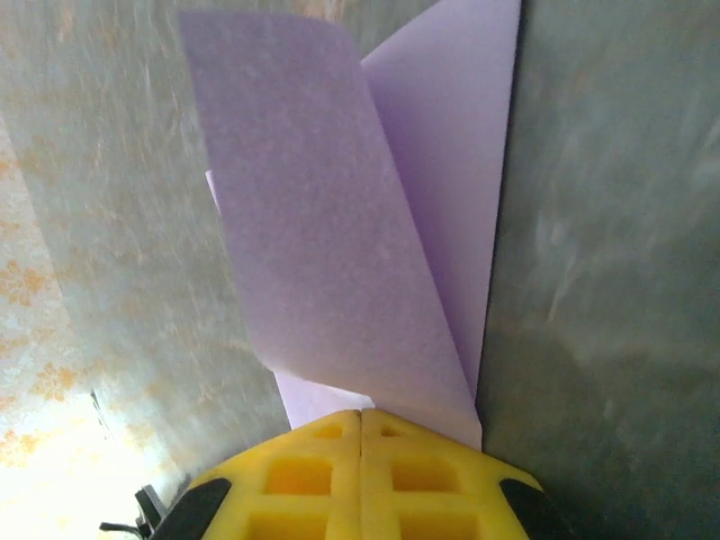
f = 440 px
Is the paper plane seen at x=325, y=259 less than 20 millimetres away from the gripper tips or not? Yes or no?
No.
